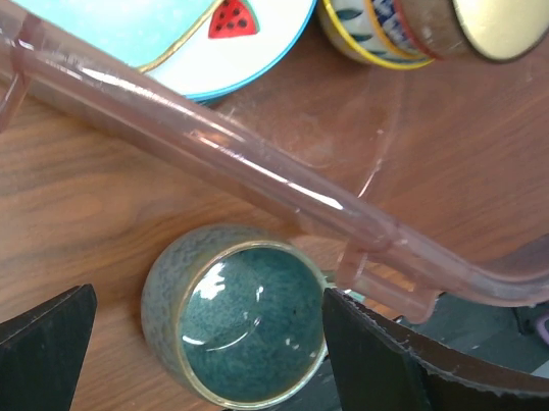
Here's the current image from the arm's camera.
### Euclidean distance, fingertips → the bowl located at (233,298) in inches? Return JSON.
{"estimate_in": 5.5}

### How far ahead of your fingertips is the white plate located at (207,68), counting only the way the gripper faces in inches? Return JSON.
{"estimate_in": 5.9}

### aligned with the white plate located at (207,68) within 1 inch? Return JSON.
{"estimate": true}

